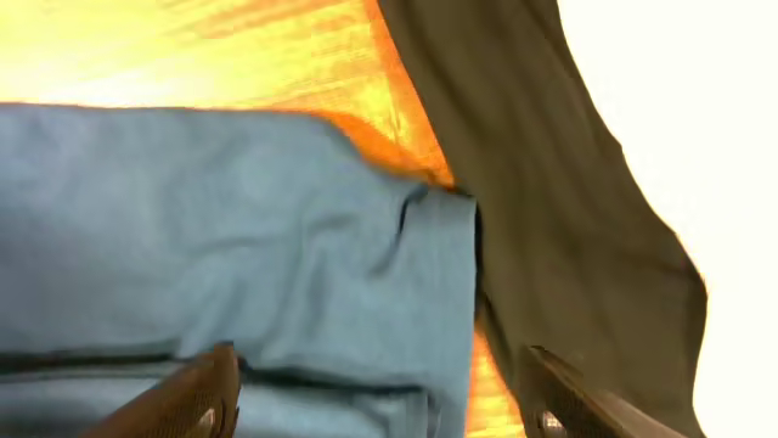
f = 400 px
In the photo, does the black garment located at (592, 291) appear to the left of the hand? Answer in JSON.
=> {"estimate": false}
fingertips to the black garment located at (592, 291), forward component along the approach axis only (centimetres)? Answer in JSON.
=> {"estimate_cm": 10.4}
